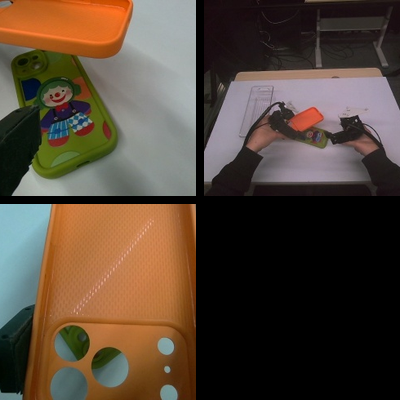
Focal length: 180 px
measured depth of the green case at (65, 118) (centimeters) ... 16.2
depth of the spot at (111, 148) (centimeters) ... 14.6
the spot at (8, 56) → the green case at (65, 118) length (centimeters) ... 13.6
